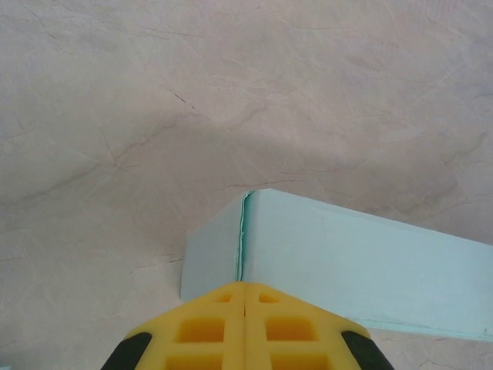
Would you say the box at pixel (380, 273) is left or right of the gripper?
Right

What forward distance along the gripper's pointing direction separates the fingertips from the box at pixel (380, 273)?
Roughly 19 millimetres

